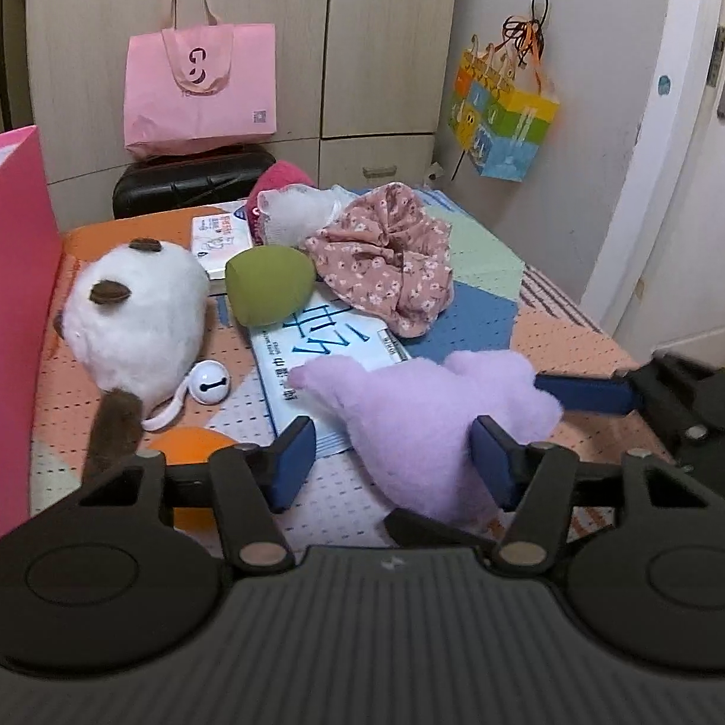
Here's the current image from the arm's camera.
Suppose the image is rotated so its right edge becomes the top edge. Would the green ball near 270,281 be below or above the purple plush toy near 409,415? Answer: Below
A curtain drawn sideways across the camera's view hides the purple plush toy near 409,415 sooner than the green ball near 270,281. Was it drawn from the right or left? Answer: Right
